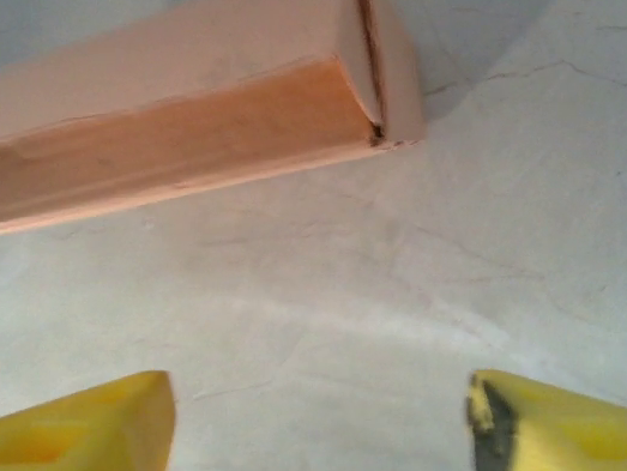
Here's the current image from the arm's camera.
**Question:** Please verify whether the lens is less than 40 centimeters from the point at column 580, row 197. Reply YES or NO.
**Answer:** YES

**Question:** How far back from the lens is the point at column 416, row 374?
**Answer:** 22.5 centimeters

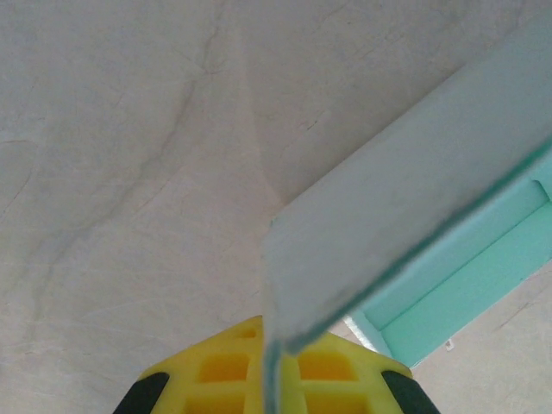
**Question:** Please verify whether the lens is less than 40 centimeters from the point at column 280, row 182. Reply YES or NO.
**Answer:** YES

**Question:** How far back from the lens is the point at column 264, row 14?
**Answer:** 20.1 centimeters

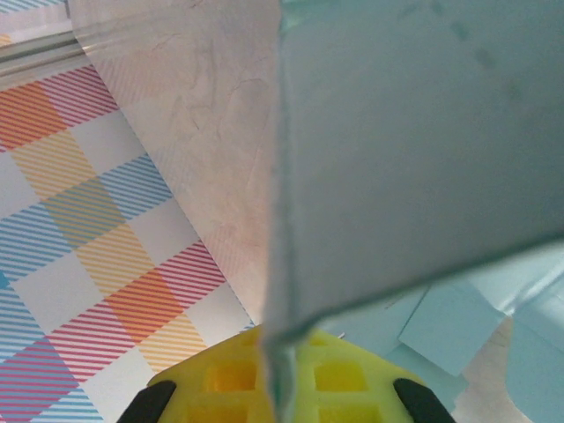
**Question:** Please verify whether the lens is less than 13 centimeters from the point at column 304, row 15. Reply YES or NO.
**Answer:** NO

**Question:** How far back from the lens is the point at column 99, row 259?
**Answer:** 53.6 centimeters

